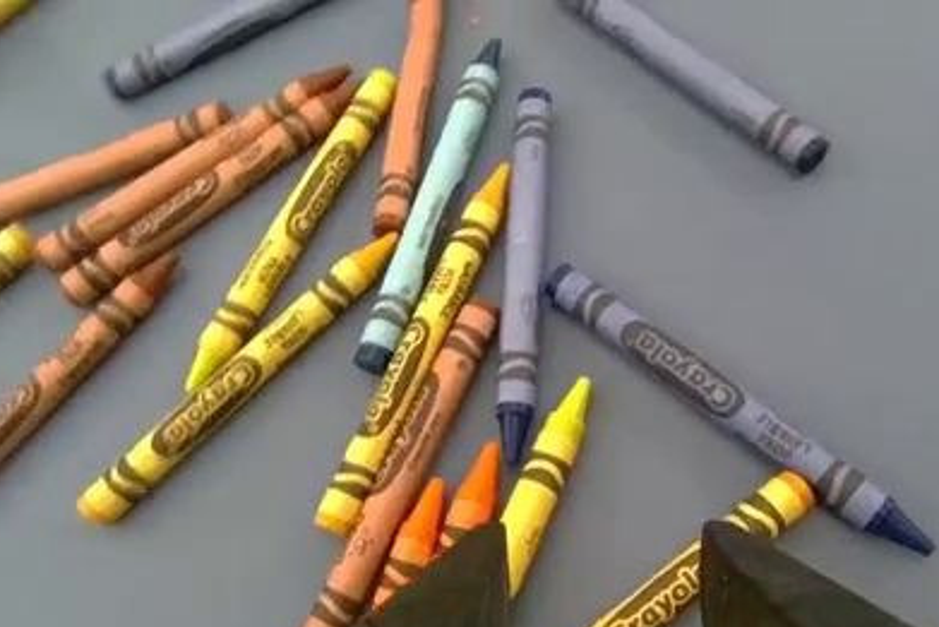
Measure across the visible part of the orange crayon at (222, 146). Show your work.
True span ~ 9.1 cm
Opposite edges: (39, 261), (349, 68)
Span in the image = sqrt((349 - 39)**2 + (261 - 68)**2) = 365 px
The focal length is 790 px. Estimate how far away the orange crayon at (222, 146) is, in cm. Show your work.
Distance from the camera = focal length * true span / span in the image = 790 * 9.1 / 365 = 19.7 cm
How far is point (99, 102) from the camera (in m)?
0.216
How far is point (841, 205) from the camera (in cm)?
16.9
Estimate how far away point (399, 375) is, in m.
0.165
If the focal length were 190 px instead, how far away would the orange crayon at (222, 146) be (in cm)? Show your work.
Distance from the camera = focal length * true span / span in the image = 190 * 9.1 / 365 = 4.7 cm
